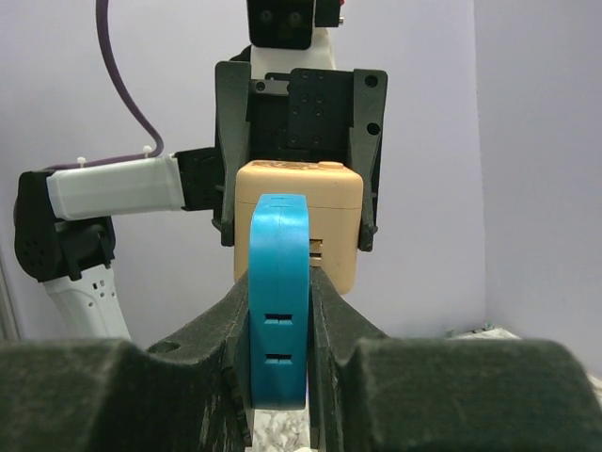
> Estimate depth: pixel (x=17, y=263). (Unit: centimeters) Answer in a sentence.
The camera depth at pixel (x=17, y=263) is 68.3 centimeters.
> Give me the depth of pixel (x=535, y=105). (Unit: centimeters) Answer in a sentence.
The camera is separated from pixel (x=535, y=105) by 71.5 centimeters.
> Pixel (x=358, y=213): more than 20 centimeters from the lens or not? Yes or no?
no
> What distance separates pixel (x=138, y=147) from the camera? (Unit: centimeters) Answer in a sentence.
The depth of pixel (x=138, y=147) is 70.4 centimeters.
